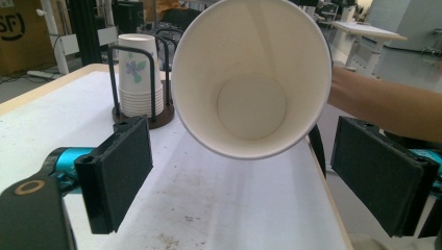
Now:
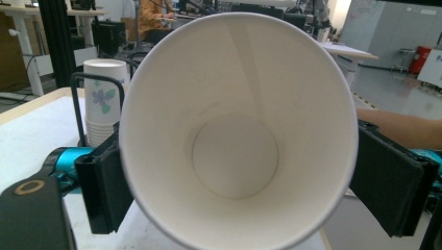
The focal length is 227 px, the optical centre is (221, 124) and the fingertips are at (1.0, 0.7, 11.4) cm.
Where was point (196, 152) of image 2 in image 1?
[220, 103]
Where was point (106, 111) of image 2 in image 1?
[138, 81]
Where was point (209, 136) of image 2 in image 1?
[233, 91]
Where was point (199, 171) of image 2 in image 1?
[223, 117]
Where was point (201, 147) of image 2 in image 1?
[225, 98]
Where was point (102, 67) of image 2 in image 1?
[135, 40]
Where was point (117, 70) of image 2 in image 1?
[148, 43]
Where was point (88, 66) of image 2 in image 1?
[122, 39]
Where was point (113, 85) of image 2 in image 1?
[144, 57]
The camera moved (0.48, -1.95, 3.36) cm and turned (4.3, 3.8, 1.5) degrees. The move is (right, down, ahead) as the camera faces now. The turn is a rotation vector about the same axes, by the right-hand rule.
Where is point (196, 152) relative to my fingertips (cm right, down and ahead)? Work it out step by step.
Same point in image 1: (220, 103)
Lens distortion: small
Corrected for the turn = (220, 103) rotated by (-4.3, -3.8, -1.5) degrees = (205, 120)
Parallax in y = 120 − 152 = -32 px
Pixels from centre = 120 − 124 = -4 px
Depth = (focal length × move down − pixels from centre × move ahead) / parallax = (227 × (-1.95) − (-4) × 3.36) / (-32) = (-442.65 − (-13.44)) / (-32) = -429.21 / (-32) = 13.4 cm
Right of the camera = (x − centre x) × depth / focal length = (196 − 221) × 13.4 / 227 = -1.5 cm
Down from the camera = (y − centre y) × depth / focal length = (152 − 124) × 13.4 / 227 = 1.7 cm
From the fingertips = (right, down, depth) − fingertips = (-1.5, 1.7, 13.4) − (1.0, 0.7, 11.4) = (-2.5, 1.0, 2.0) cm
If I closed now, would that point be between the fingertips? no
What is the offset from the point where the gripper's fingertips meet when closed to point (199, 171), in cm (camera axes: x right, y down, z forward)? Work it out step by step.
Same point in image 1: (223, 117)
Lens distortion: small
Corrected for the turn = (223, 117) rotated by (-4.3, -3.8, -1.5) degrees = (208, 134)
Parallax in y = 134 − 171 = -37 px
Pixels from centre = 134 − 124 = 10 px
Depth = (focal length × move down − pixels from centre × move ahead) / parallax = (227 × (-1.95) − 10 × 3.36) / (-37) = (-442.65 − 33.6) / (-37) = -476.25 / (-37) = 12.9 cm
Right of the camera = (x − centre x) × depth / focal length = (199 − 221) × 12.9 / 227 = -1.3 cm
Down from the camera = (y − centre y) × depth / focal length = (171 − 124) × 12.9 / 227 = 2.7 cm
From the fingertips = (right, down, depth) − fingertips = (-1.3, 2.7, 12.9) − (1.0, 0.7, 11.4) = (-2.3, 2.0, 1.5) cm
If I closed now, would that point be between the fingertips? no
